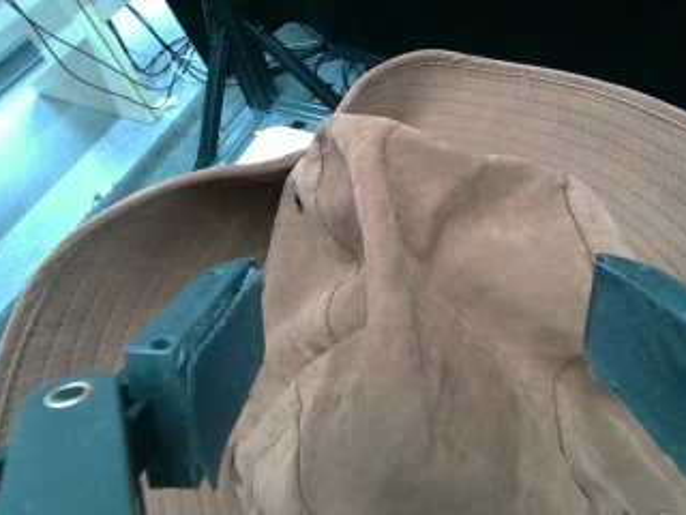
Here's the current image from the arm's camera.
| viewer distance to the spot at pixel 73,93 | 5.3 feet |
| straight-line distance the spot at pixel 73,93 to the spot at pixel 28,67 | 1.4 feet |
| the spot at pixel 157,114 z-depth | 5.1 feet |
